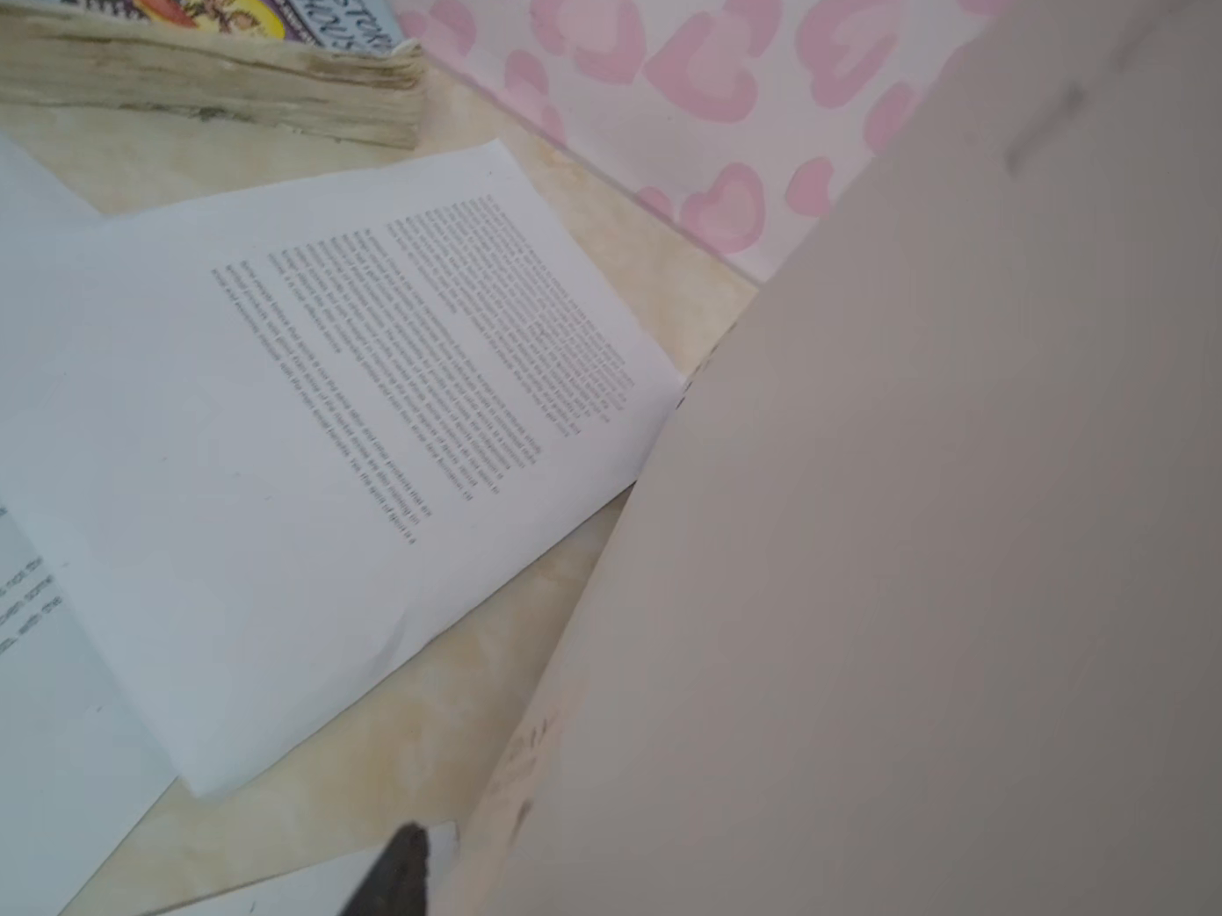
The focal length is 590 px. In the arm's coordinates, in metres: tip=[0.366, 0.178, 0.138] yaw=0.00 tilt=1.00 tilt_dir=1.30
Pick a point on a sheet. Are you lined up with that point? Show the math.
Sheet: at (295, 400)
Spot straight below the gripper: (405, 853)
Error right in the picture ≈ -0.063 m
Error up in the picture ≈ 0.155 m
Picture right, in the arm's axes = (cos(yaw), sin(yaw)) = (cos(0.00), sin(0.00)) = (1.000, 0.000)
Picture up, in the arm's axes = (-sin(yaw), cos(yaw)) = (0.000, 1.000)
Move = error right * picture right + error up * picture up = -0.063 * (1.000, 0.000) + 0.155 * (0.000, 1.000) = (-0.063, 0.155) m
Target = tip + move = (0.366, 0.178) + (-0.063, 0.155) = (0.303, 0.333) m
Distance to move = sqrt((-0.063)^2 + 0.155^2) = 0.167 m
Lined up (within 0.02 m)? 0.167 >= 0.02, so no
